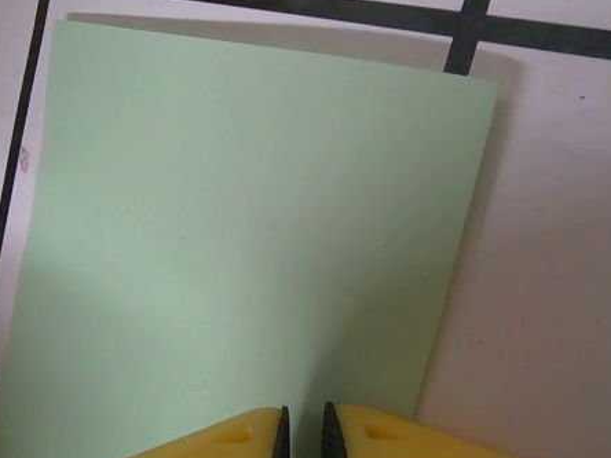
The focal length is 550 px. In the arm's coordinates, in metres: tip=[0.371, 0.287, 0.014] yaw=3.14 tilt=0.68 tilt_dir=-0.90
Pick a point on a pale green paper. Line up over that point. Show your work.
Pale green paper: pixel (251, 208)
Spot straight below the gripper: (316, 430)
Error right in the picture ≈ -0.012 m
Error up in the picture ≈ 0.040 m
Picture right, in the arm's axes = (cos(yaw), sin(yaw)) = (cos(3.14), sin(3.14)) = (-1.000, 0.002)
Picture up, in the arm's axes = (-sin(yaw), cos(yaw)) = (-0.002, -1.000)
Move = error right × picture right + error up × picture up = -0.012 × (-1.000, 0.002) + 0.040 × (-0.002, -1.000) = (0.012, -0.040) m
Goal = tip + move = (0.371, 0.287) + (0.012, -0.040) = (0.383, 0.247) m
Length of the move = √(0.012² + (-0.040)²) = 0.042 m
Lined up already (within 0.02 m)? 0.042 ≥ 0.02, so no
